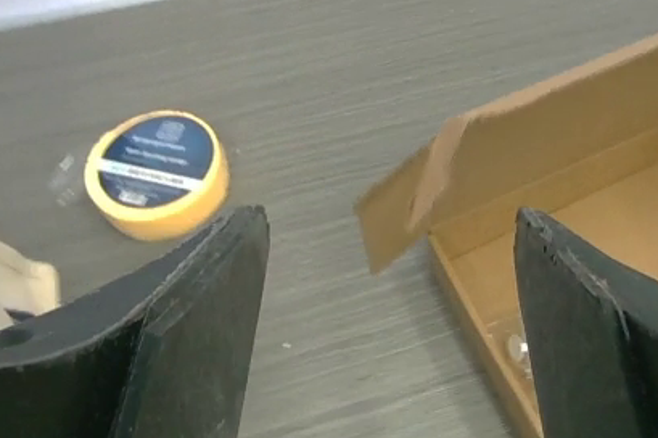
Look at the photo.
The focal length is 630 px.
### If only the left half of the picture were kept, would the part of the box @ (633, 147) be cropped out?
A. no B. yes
B.

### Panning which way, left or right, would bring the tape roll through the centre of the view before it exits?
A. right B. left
B.

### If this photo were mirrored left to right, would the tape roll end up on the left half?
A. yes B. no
B.

